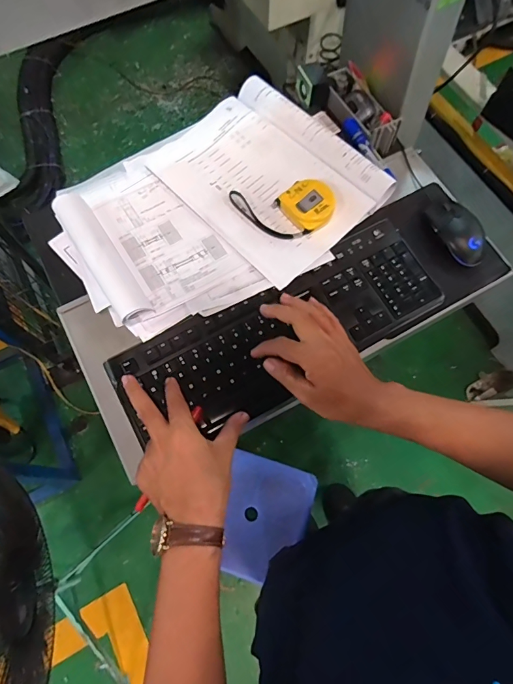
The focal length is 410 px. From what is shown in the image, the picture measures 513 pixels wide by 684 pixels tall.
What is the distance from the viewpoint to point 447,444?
0.413 m

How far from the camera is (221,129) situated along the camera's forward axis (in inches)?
25.70

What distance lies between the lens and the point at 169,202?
2.003ft

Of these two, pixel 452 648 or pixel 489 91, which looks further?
pixel 489 91

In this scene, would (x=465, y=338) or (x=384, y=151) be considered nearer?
(x=384, y=151)

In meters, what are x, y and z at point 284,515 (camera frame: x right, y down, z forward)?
(0.065, 0.408, 0.954)

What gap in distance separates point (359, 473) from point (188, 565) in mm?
1244

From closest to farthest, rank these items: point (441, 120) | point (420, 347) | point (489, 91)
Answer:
point (489, 91)
point (441, 120)
point (420, 347)

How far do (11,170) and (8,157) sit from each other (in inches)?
3.88

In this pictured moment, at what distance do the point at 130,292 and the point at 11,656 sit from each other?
49.2cm

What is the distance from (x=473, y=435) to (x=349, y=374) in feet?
0.437

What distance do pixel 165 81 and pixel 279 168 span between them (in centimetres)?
233.9

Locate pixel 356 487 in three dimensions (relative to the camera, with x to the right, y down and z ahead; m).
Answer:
(0.370, 0.537, 1.504)

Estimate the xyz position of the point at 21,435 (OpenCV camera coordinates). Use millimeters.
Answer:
(-879, 347, 1519)

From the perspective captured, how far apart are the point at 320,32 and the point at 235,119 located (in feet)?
4.843

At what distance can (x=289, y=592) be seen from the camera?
1.545ft

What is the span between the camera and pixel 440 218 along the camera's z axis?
59.3 centimetres

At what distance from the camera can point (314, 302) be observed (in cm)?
51.5

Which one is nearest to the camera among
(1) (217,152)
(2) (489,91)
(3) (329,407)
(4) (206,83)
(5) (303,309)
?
(3) (329,407)

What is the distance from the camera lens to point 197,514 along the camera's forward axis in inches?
15.55

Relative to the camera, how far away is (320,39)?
1.751m

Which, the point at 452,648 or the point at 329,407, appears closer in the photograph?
the point at 452,648

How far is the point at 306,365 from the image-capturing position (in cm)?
45.4
